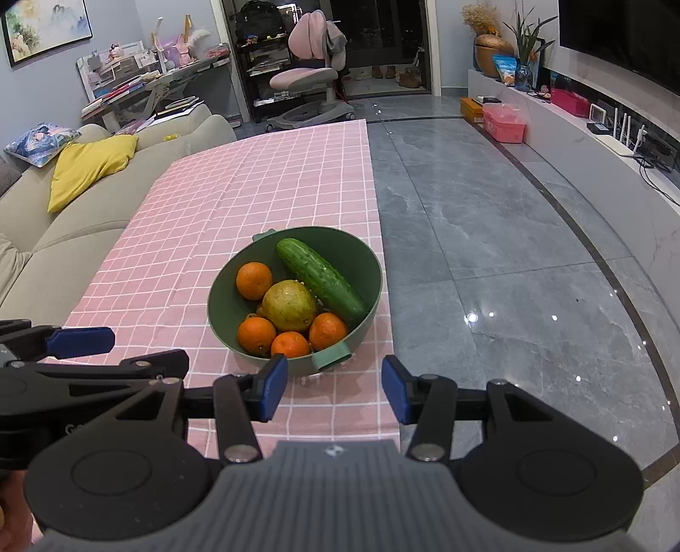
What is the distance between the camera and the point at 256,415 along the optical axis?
9.3 centimetres

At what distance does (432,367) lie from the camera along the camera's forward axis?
30.24 inches

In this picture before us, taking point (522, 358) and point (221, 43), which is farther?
point (221, 43)

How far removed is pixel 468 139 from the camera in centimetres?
167.6

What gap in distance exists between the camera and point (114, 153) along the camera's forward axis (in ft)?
3.476

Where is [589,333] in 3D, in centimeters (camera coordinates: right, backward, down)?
(75.8, -72.2, 13.9)

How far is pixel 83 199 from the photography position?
93.4 centimetres

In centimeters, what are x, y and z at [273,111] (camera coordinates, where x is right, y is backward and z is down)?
(-53.5, -242.4, -150.8)

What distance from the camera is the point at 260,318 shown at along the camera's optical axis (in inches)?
14.27

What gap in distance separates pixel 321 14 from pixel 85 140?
163.8cm

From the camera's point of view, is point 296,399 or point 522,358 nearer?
point 296,399

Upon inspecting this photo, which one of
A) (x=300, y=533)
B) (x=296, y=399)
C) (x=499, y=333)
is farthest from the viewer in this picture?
(x=499, y=333)

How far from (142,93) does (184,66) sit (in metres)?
0.410

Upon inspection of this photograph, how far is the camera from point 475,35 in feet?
6.133

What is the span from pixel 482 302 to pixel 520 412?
34.94 inches

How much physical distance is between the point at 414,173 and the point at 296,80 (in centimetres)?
107.4

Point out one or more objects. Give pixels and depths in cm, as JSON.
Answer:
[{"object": "cluttered desk", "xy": [149, 81], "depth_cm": 127.3}, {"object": "grey marble floor", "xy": [510, 263], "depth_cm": 95.8}, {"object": "beige sofa", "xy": [85, 221], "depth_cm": 80.3}, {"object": "pink desk chair", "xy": [310, 81], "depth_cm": 180.3}]

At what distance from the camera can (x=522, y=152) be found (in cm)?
150.6
